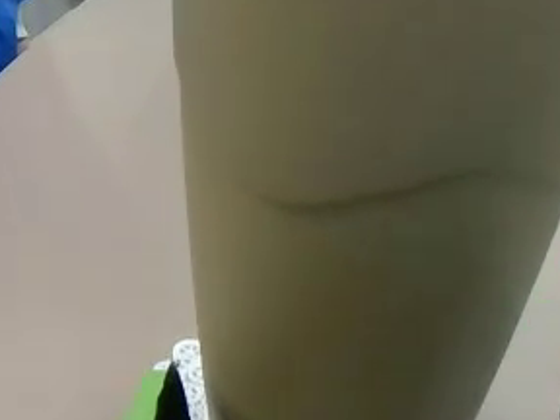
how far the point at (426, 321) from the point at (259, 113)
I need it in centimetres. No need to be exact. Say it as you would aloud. four centimetres
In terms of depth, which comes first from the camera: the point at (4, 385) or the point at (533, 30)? the point at (533, 30)
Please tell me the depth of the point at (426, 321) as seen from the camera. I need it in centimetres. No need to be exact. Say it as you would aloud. twelve centimetres
